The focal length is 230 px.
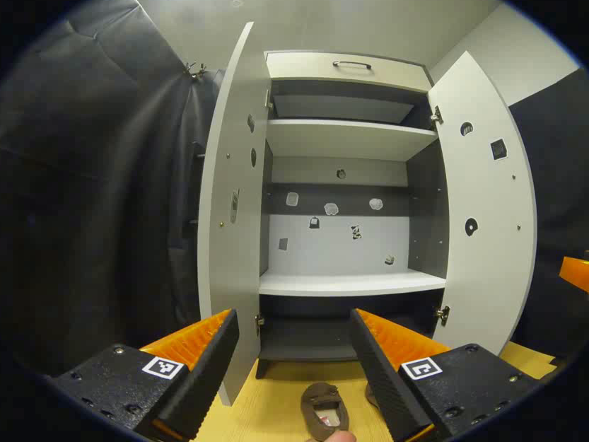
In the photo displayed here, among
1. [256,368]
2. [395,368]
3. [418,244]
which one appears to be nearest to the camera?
[395,368]

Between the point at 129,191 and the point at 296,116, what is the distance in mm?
618

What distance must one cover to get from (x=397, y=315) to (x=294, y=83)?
860 millimetres

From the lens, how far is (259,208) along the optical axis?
1.468 ft

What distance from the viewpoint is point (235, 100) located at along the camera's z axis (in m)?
0.263

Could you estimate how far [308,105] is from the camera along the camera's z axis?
0.639m

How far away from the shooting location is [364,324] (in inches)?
4.81

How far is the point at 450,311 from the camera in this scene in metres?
0.378

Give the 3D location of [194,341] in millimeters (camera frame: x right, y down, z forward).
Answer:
(-54, 76, 98)

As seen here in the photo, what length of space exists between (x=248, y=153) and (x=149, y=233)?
51.3cm

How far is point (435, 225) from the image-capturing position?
52.3 cm

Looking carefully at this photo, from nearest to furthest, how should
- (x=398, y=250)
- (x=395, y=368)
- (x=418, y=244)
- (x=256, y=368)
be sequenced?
1. (x=395, y=368)
2. (x=256, y=368)
3. (x=418, y=244)
4. (x=398, y=250)

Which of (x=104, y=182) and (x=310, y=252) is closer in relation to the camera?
(x=104, y=182)

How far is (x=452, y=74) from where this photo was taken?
12.60 inches

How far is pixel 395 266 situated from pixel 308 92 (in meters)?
0.690

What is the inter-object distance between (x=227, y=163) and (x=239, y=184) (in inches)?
2.29

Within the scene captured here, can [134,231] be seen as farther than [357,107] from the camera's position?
No

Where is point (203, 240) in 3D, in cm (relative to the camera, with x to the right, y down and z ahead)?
(-9.2, 2.3, 21.7)

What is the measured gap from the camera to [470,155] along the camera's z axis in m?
0.342

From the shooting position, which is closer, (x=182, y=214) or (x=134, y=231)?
(x=134, y=231)

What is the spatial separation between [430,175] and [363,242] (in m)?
0.322

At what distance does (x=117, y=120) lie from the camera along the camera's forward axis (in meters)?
0.431

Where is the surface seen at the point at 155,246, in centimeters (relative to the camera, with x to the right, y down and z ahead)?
(-46.7, 10.2, 65.6)
